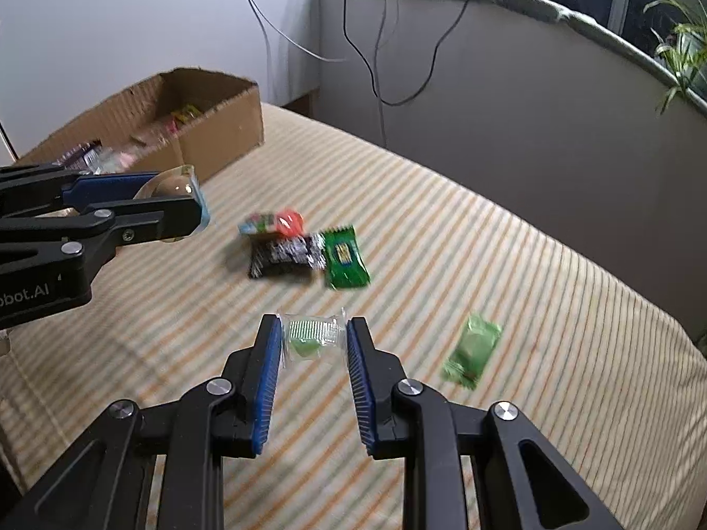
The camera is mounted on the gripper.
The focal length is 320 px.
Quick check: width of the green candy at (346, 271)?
Roughly 2.3 centimeters.
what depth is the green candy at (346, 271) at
20.8 centimeters, roughly.
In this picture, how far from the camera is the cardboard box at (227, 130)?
About 26.4 centimeters.
